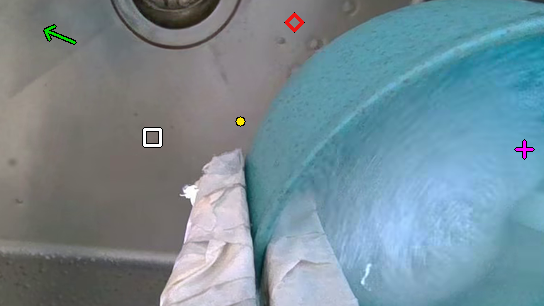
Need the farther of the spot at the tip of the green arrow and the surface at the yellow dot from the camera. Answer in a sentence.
Comparing how far the spot at the tip of the green arrow and the surface at the yellow dot are from the camera, the farther is the surface at the yellow dot.
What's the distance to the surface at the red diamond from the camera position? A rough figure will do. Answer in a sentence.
The distance between the lens and the surface at the red diamond is 42 cm.
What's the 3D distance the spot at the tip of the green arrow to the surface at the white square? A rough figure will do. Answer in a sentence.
The spot at the tip of the green arrow and the surface at the white square sit about 12 cm from each other.
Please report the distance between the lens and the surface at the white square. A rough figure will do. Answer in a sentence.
Relative to the camera, the surface at the white square sits at a depth of 40 cm.
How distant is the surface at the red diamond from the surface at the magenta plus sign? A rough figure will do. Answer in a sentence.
The segment joining the surface at the magenta plus sign and the surface at the red diamond has a length of 30 cm.
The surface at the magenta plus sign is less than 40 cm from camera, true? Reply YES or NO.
YES
